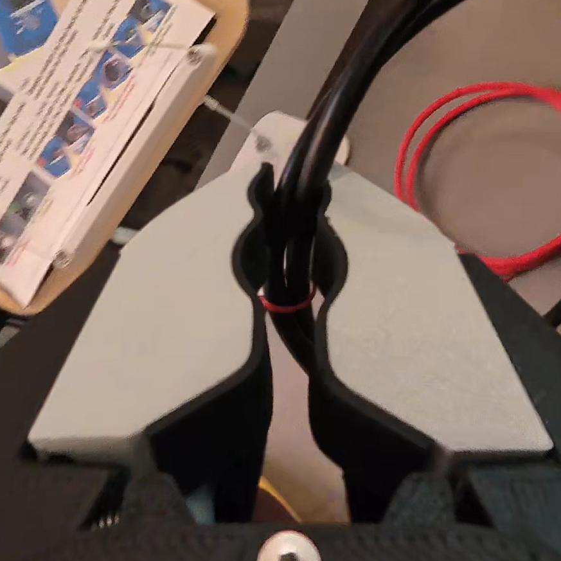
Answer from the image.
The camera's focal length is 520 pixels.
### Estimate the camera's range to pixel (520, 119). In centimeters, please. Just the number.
37.0

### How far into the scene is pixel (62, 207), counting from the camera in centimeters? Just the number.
42.3

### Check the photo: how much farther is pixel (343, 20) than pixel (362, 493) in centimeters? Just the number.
17.6

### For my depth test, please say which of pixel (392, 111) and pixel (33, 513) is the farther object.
pixel (392, 111)

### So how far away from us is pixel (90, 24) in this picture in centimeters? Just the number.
39.6

